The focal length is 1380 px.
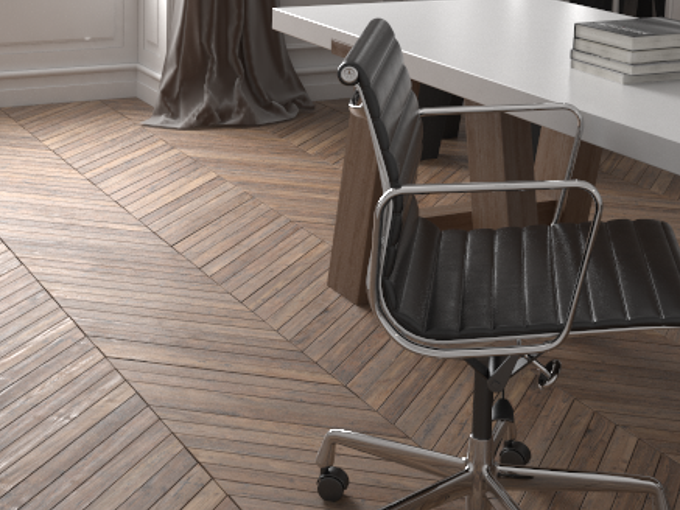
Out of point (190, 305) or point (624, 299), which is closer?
point (624, 299)

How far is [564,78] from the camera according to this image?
9.58 ft

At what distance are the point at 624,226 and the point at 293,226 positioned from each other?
1920 millimetres

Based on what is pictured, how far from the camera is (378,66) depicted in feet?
7.38

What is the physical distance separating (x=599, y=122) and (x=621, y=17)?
1300 millimetres

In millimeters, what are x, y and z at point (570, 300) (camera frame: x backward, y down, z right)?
(-2250, 71, 369)

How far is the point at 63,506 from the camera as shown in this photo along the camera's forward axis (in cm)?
270

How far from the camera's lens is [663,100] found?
2.73m

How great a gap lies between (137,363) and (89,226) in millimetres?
1087

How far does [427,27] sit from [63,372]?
124 cm

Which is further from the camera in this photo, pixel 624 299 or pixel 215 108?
pixel 215 108

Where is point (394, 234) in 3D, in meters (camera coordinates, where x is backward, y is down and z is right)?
(-2.16, -0.03, 0.08)

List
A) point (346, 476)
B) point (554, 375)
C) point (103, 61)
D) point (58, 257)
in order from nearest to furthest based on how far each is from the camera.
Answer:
point (554, 375)
point (346, 476)
point (58, 257)
point (103, 61)

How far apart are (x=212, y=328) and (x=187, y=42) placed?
2.39 meters

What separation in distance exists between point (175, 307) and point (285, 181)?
1275mm

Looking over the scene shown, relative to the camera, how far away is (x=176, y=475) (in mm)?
2827

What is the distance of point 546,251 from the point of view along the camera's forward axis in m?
2.50

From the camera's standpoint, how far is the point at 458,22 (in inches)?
143

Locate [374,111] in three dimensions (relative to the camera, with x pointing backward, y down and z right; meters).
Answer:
(-2.12, -0.22, 0.05)

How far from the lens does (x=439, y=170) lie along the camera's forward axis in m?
5.08

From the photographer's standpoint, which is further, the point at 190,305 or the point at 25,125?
the point at 25,125

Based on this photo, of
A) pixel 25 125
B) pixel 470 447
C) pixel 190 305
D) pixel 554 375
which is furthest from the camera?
pixel 25 125

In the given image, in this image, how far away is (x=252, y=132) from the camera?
555 cm
